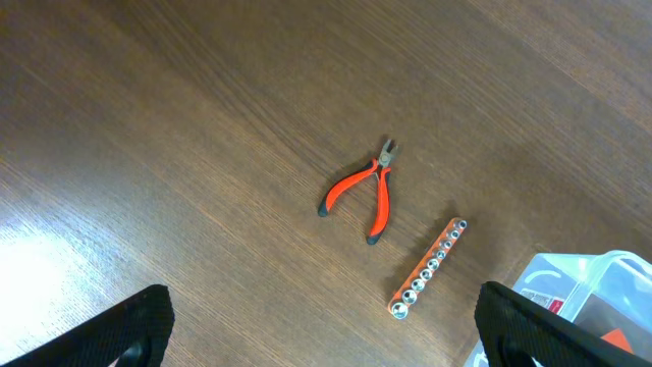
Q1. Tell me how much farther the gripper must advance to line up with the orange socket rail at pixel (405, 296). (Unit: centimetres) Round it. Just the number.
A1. 18

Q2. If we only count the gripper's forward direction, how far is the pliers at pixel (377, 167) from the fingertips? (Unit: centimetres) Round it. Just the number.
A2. 25

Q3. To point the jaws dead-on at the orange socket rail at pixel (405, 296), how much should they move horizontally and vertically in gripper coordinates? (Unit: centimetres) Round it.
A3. right: 8 and down: 17

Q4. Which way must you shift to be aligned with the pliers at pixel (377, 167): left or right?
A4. right

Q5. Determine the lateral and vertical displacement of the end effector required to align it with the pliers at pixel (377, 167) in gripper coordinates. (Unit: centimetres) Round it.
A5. right: 5 and down: 7

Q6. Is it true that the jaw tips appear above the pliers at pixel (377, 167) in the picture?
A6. no

